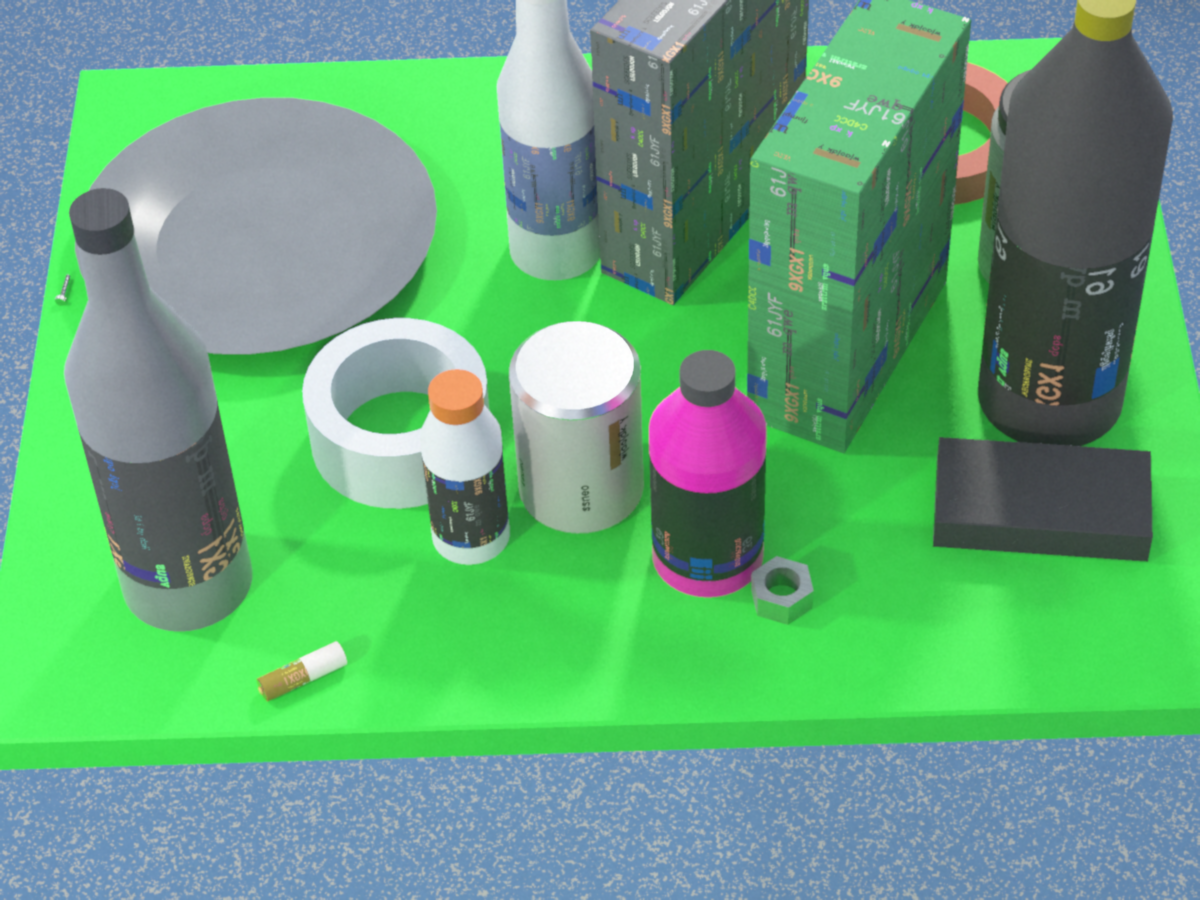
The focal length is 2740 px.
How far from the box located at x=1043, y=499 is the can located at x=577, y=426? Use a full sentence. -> As the crow flies, the can located at x=577, y=426 to the box located at x=1043, y=499 is 0.3 m.
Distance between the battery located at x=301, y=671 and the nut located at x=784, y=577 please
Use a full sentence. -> The battery located at x=301, y=671 and the nut located at x=784, y=577 are 0.3 m apart.
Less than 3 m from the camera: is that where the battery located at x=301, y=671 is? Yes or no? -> yes
